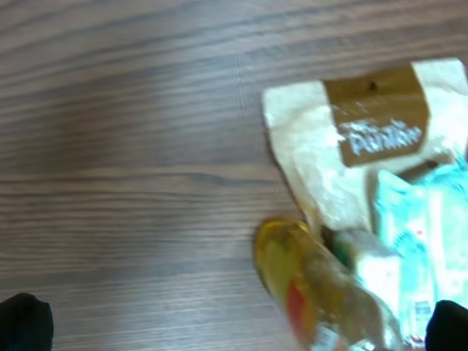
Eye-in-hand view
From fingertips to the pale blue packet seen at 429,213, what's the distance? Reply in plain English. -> Distance from the fingertips to the pale blue packet seen at 429,213: 21.4 cm.
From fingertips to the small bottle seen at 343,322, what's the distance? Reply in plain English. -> Distance from the fingertips to the small bottle seen at 343,322: 10.2 cm.
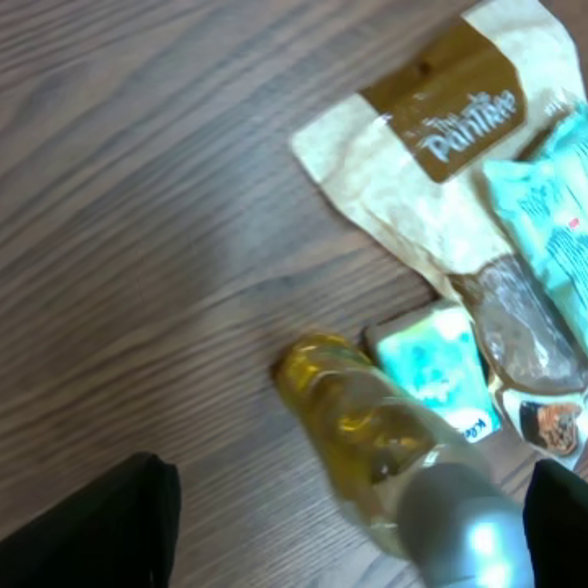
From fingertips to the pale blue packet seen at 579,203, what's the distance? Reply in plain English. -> Distance from the fingertips to the pale blue packet seen at 579,203: 20.6 cm.
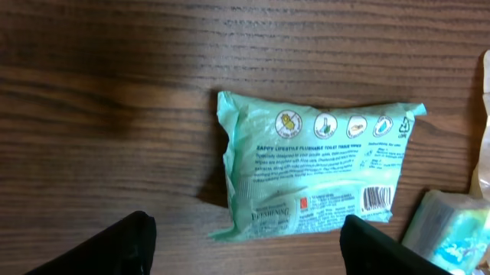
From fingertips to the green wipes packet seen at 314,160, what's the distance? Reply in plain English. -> Distance from the fingertips to the green wipes packet seen at 314,160: 5.0 cm.
